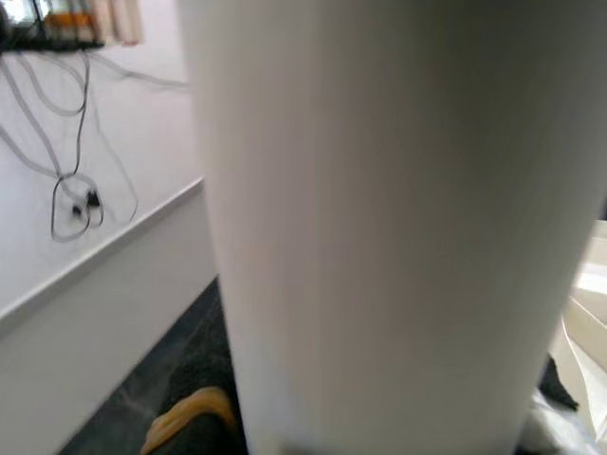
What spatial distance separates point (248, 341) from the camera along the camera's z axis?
61 mm

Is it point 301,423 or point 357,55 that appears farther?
point 301,423

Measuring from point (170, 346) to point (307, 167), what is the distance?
355mm

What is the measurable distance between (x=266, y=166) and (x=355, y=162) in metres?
0.011

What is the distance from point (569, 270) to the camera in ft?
0.173

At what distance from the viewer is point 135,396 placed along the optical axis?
1.015 feet

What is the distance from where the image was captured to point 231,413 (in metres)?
0.065

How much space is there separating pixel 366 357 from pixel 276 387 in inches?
0.67

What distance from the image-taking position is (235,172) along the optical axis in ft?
0.166

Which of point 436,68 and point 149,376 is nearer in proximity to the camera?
point 436,68

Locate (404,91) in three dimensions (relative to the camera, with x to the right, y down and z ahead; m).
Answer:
(0.010, -0.013, 0.039)

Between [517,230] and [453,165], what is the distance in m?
0.012

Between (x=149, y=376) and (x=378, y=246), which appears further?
(x=149, y=376)

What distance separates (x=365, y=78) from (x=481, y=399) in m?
0.049

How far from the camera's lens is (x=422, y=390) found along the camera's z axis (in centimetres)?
5.4

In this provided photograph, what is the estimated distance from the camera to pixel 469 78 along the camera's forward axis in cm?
3.8

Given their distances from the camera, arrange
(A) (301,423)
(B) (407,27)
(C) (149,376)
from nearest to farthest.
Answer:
(B) (407,27) → (A) (301,423) → (C) (149,376)

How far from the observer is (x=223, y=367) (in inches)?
2.68

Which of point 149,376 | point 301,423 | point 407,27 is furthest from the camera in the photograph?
point 149,376

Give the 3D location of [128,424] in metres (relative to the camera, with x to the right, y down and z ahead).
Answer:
(-0.135, 0.153, 0.289)

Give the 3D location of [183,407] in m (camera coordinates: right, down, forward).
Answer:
(-0.020, 0.030, 0.063)

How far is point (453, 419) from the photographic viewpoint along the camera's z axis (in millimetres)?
57

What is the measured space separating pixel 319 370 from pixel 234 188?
28mm
